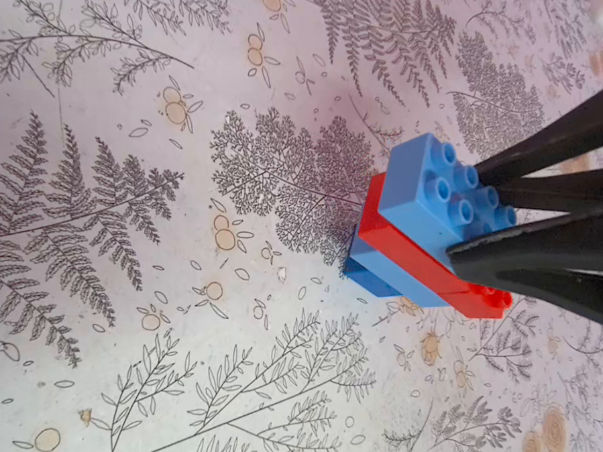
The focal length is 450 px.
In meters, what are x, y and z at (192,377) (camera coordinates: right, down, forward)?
(-0.049, 0.063, 0.192)

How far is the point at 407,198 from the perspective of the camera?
7.10 inches

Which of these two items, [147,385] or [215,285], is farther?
[215,285]

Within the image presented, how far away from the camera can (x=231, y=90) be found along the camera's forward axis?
0.23 meters

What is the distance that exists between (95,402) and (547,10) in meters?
0.56

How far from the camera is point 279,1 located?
0.27 meters

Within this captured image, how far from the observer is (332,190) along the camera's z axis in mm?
269

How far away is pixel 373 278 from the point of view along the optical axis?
263 mm

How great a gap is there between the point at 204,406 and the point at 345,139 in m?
0.17

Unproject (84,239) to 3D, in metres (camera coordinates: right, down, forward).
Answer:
(-0.088, 0.005, 0.171)

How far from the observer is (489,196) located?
7.84 inches

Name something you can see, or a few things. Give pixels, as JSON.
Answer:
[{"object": "red brick", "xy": [371, 216]}]

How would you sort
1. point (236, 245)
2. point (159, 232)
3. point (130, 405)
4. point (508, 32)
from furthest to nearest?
point (508, 32) → point (236, 245) → point (159, 232) → point (130, 405)

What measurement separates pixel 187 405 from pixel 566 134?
7.07 inches

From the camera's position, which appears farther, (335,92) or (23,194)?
(335,92)

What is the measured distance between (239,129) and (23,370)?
0.14m

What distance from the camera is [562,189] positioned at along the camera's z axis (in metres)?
0.20

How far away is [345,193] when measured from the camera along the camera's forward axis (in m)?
0.28
